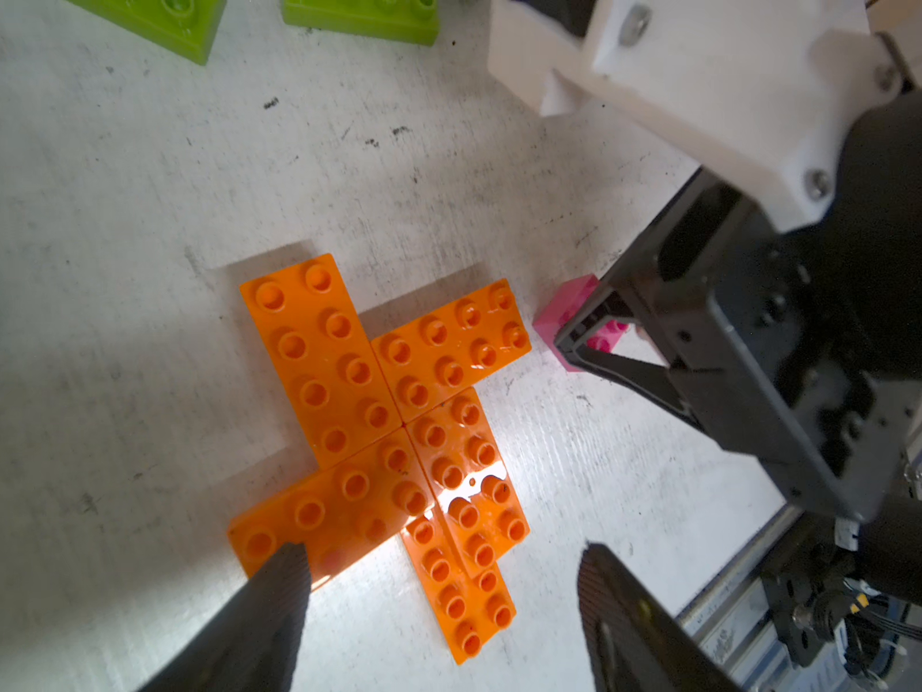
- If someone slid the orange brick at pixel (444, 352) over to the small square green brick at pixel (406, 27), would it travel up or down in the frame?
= up
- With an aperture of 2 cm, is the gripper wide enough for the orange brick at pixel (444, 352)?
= Nope
